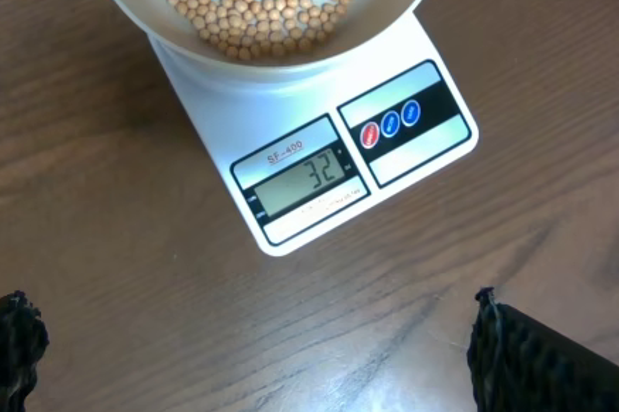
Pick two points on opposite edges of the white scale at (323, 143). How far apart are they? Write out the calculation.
Actual size ≈ 15.1 cm
Edge pixels: (208, 152), (427, 36)
Apparent size = √((427 − 208)² + (152 − 36)²) = 248 px
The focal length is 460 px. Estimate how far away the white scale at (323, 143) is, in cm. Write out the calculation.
Depth = focal length × actual size ÷ apparent size = 460 × 15.1 ÷ 248 = 28.0 cm
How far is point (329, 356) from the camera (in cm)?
27.4
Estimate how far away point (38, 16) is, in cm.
30.6
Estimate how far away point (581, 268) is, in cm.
28.2
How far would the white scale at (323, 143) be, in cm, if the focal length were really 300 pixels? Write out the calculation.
Depth = focal length × actual size ÷ apparent size = 300 × 15.1 ÷ 248 = 18.3 cm
